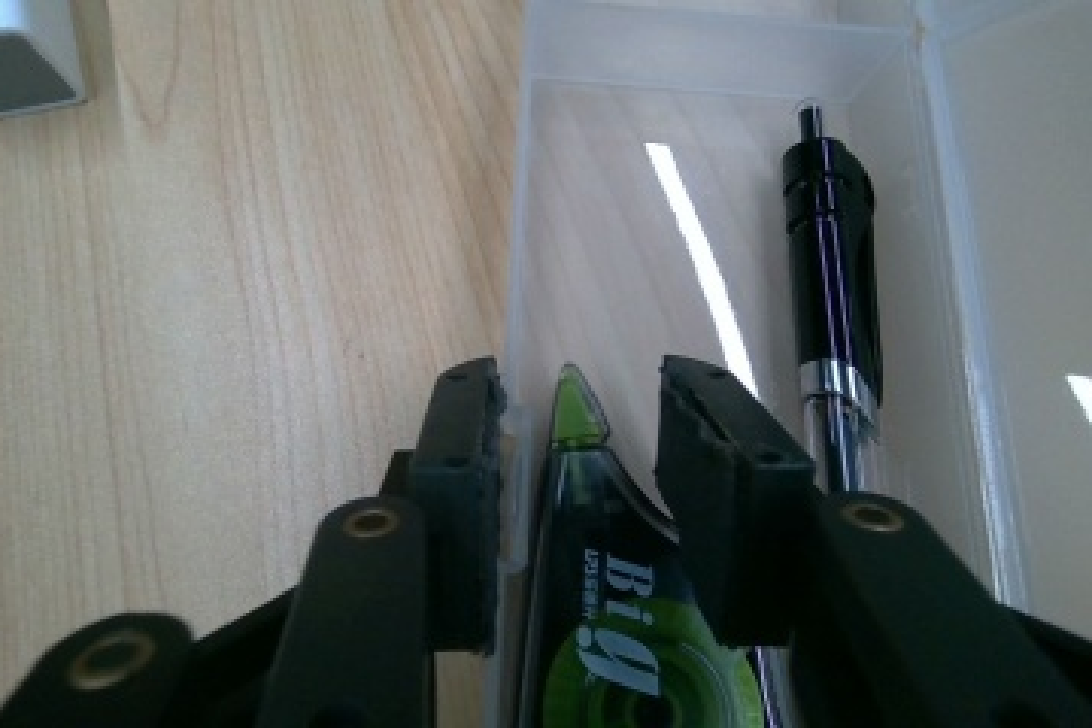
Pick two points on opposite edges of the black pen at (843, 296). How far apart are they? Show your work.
Actual size ≈ 1.4 cm
Edges: (795, 299), (874, 295)
Size in pixels = √((874 - 795)² + (299 - 295)²) = 79 px
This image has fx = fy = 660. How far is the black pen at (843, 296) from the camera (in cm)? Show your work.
Depth = focal length × actual size / size in pixels = 660 × 1.4 / 79 = 11.7 cm
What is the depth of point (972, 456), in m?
0.118
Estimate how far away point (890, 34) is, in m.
0.141
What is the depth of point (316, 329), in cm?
11.8
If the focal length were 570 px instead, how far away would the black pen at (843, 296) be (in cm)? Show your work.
Depth = focal length × actual size / size in pixels = 570 × 1.4 / 79 = 10.1 cm
